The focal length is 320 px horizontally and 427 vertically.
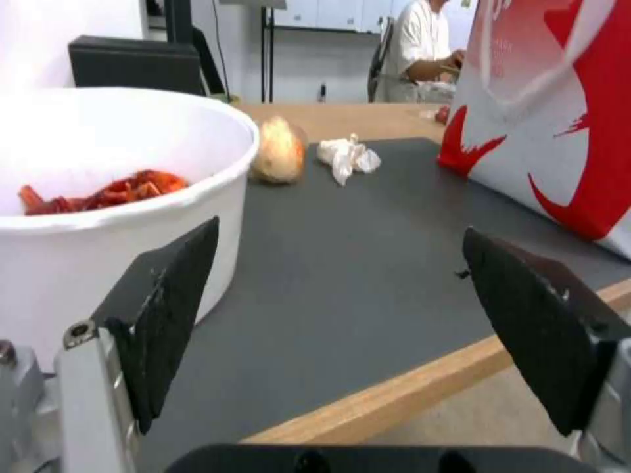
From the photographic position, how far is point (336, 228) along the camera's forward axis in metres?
0.362

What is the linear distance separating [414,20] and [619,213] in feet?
6.275

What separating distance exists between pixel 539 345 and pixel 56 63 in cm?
81.6

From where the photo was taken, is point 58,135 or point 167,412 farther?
point 58,135

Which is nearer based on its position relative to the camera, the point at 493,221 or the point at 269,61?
the point at 493,221

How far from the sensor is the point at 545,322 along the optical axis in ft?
0.269

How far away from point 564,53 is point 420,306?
0.269 m

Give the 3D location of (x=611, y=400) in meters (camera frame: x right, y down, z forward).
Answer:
(0.063, 0.026, 0.066)

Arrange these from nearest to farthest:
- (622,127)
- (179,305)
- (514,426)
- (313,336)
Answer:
(179,305) → (313,336) → (622,127) → (514,426)

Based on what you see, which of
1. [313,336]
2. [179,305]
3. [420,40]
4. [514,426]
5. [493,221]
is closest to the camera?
[179,305]

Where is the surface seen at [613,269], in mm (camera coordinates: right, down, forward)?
(329, 28, 346)

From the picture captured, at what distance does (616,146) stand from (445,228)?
0.181 metres

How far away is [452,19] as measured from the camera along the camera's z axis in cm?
225.3

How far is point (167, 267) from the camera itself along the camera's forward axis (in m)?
0.089

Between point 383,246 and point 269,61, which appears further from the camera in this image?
point 269,61

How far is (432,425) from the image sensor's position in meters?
1.080

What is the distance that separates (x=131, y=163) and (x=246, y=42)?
8.050 feet

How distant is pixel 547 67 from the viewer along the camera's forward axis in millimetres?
358

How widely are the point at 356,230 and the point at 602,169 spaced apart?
277 mm

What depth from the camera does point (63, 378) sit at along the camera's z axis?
63 mm

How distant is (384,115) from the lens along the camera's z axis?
80.3 centimetres

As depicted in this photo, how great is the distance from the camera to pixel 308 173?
47.3 cm

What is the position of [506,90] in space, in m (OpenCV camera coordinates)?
(0.246, -0.139, 0.405)
